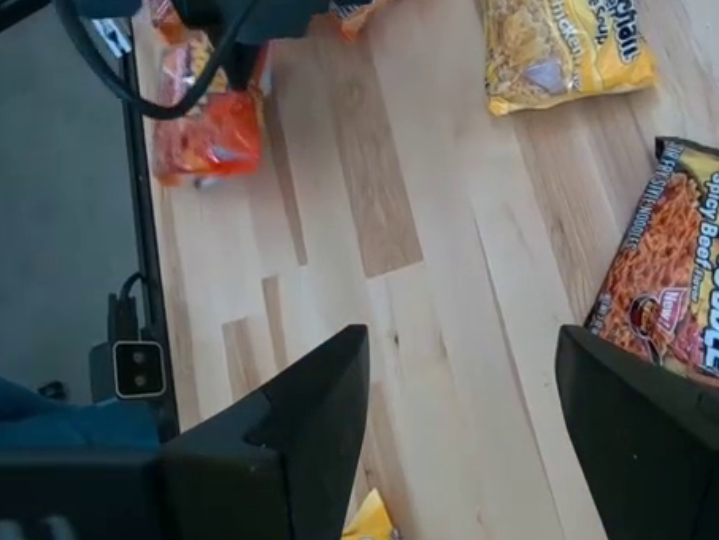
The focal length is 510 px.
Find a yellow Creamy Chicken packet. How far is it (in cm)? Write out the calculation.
Location: (567, 50)
Endpoints: (485, 43), (641, 35)
Size in pixels = sqrt((641 - 485)**2 + (43 - 35)**2) = 156 px
True size ~ 10.0 cm
Depth = focal length * true size / size in pixels = 510 * 10.0 / 156 = 32.7 cm
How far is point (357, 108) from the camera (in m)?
0.410
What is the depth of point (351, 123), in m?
0.409
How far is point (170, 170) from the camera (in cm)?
41.7
